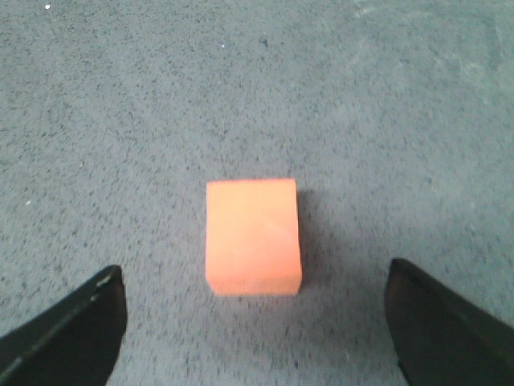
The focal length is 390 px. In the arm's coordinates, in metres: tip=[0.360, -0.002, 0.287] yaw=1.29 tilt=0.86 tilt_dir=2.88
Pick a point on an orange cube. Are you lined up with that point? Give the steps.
Orange cube: pixel (252, 245)
Spot straight below the gripper: (270, 354)
Gap right in the picture ≈ -0.008 m
Gap up in the picture ≈ 0.055 m
Picture right, in the arm's axes = (cos(yaw), sin(yaw)) = (cos(1.29), sin(1.29)) = (0.277, 0.961)
Picture up, in the arm's axes = (-sin(yaw), cos(yaw)) = (-0.961, 0.277)
Move = gap right × picture right + gap up × picture up = -0.008 × (0.277, 0.961) + 0.055 × (-0.961, 0.277) = (-0.055, 0.008) m
New position = tip + move = (0.360, -0.002) + (-0.055, 0.008) = (0.305, 0.006) m
Distance to move = √((-0.055)² + 0.008²) = 0.056 m
Lined up (within 0.02 m)? 0.056 ≥ 0.02, so no
